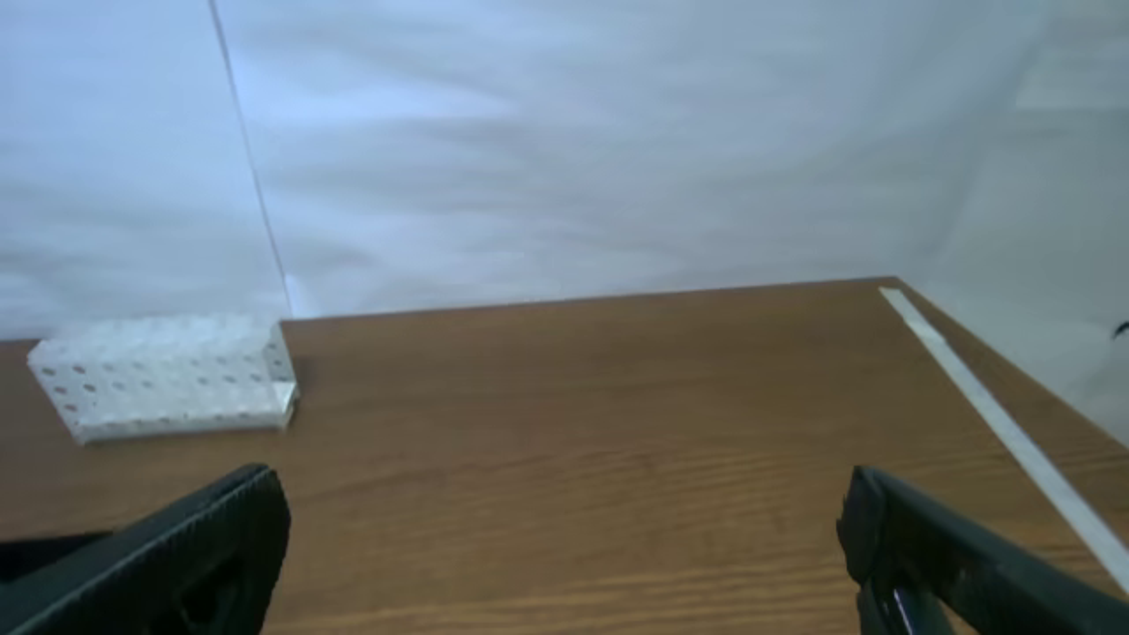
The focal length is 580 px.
Can you tell whether the rack located at 166,374 is broader than 5 centimetres?
Answer:
yes
Work out how far the rack located at 166,374 is from the camera's viewpoint. Round it.
Answer:
48 centimetres
